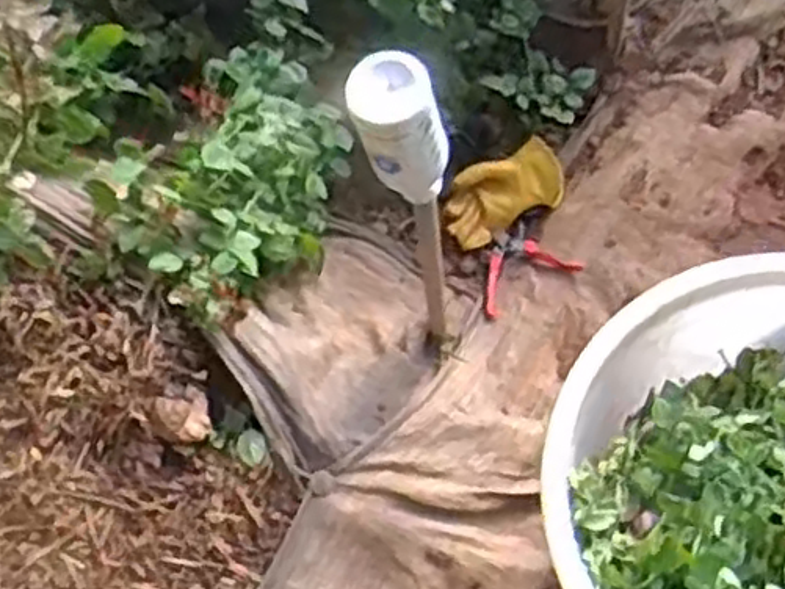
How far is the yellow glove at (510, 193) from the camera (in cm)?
149.0
